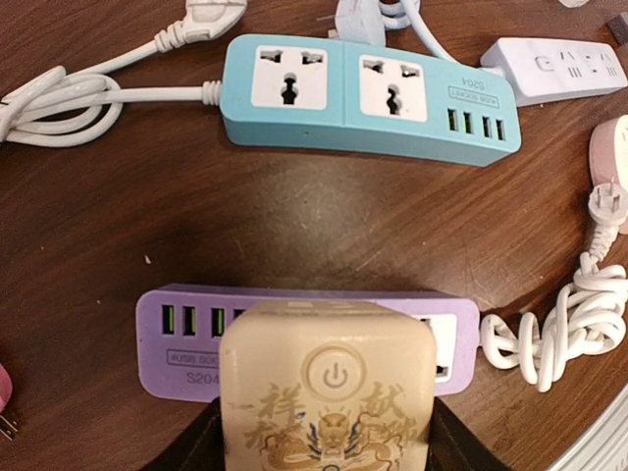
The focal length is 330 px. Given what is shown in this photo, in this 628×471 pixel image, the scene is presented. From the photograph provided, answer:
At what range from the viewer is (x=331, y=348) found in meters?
0.076

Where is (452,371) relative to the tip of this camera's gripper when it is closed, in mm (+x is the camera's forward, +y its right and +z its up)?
(51, 62, -8)

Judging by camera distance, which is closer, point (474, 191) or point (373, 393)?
point (373, 393)

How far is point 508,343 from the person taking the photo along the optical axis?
0.548 feet

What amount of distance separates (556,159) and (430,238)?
130 millimetres

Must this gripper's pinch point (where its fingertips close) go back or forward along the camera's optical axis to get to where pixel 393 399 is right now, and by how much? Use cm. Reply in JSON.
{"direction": "back", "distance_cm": 1.7}

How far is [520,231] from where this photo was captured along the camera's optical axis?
18.8 cm

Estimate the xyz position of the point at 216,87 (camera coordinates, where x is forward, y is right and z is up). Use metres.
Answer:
(0.145, -0.053, 0.078)

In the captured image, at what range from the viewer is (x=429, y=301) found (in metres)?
0.143

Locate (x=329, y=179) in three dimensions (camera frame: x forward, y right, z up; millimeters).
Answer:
(169, 3, 35)

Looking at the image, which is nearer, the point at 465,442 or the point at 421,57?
the point at 465,442

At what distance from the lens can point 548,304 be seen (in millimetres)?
190

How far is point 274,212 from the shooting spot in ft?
0.540

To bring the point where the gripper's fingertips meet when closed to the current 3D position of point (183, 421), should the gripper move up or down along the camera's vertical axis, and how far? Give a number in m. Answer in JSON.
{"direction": "down", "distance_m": 0.043}

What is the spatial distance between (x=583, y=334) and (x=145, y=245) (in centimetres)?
26.3

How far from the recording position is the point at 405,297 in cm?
14.6

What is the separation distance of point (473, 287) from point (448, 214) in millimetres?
46

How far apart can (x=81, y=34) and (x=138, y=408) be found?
238 mm

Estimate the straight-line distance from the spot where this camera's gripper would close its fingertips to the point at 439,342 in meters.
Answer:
0.073

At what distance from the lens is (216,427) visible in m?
0.078

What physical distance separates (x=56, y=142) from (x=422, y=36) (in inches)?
8.56

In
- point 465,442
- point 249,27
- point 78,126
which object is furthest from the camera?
point 249,27

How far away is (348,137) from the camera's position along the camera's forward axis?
15.2cm

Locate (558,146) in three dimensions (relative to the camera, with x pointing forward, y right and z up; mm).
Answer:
(198, 178, 74)

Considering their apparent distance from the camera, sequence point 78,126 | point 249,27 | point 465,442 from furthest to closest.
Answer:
1. point 249,27
2. point 78,126
3. point 465,442

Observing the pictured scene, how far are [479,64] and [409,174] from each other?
10.6 centimetres

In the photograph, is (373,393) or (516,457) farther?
(516,457)
